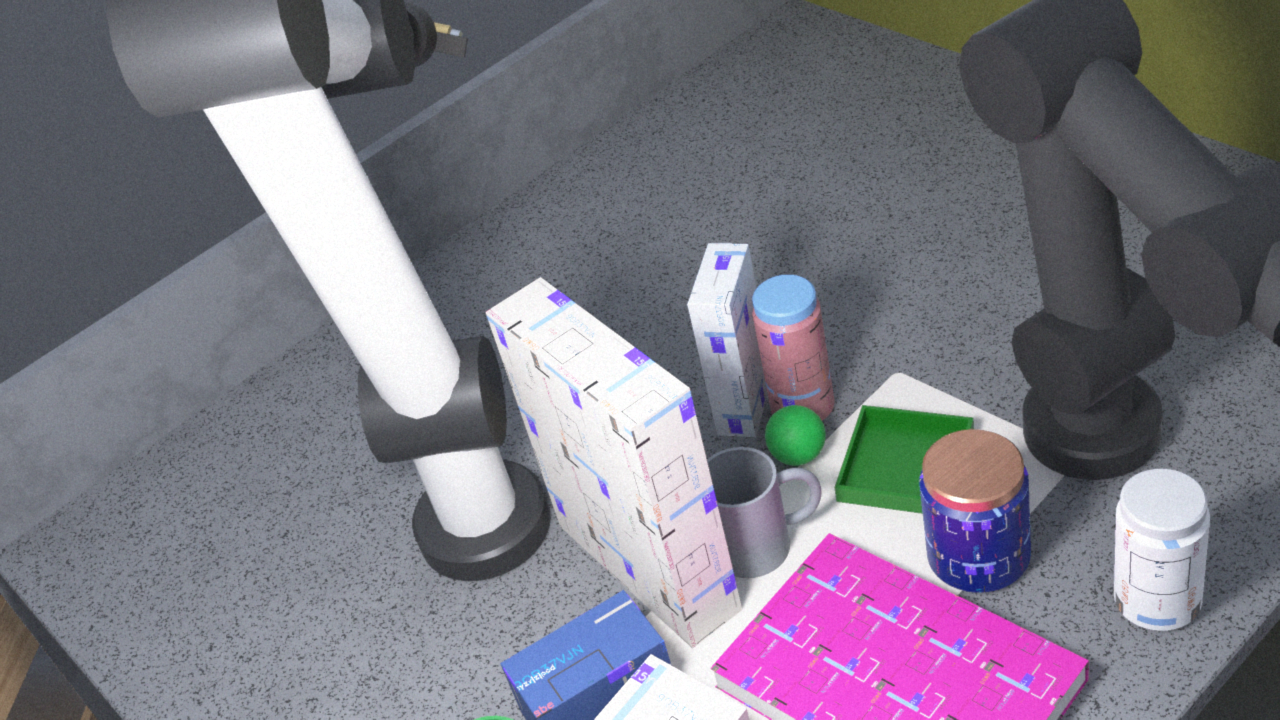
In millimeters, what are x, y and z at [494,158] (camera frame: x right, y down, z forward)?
(-174, -241, 1809)

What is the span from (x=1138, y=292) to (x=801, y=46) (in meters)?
0.79

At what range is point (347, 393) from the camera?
163.8cm

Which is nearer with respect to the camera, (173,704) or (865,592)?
(865,592)

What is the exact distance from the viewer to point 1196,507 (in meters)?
1.15

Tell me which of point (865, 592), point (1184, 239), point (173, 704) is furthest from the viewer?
point (173, 704)

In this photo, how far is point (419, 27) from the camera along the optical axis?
1440mm

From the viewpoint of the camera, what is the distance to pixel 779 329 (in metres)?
1.38

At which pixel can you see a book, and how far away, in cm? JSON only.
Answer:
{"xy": [890, 651], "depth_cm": 123.2}

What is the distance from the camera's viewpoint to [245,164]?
1020 mm

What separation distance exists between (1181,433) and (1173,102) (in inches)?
18.75

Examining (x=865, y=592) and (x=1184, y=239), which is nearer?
(x=1184, y=239)

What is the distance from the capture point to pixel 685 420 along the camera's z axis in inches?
45.50

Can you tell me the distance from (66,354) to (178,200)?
67.05 inches

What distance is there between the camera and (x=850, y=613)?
1267 mm

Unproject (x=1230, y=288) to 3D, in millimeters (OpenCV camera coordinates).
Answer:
(420, -51, 1077)

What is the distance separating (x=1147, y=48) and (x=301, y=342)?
39.19 inches

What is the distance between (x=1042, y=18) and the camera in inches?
44.62
